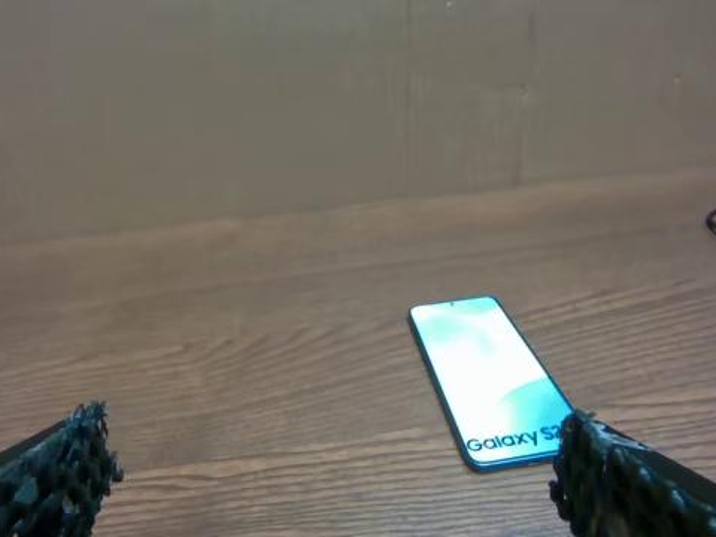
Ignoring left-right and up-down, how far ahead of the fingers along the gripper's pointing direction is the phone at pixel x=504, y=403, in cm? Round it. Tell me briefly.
17 centimeters or so.

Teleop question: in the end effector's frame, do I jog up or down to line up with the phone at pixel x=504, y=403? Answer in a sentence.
Move the gripper down.

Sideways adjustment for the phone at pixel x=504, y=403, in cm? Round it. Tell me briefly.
Estimate: 11 centimeters to the right.

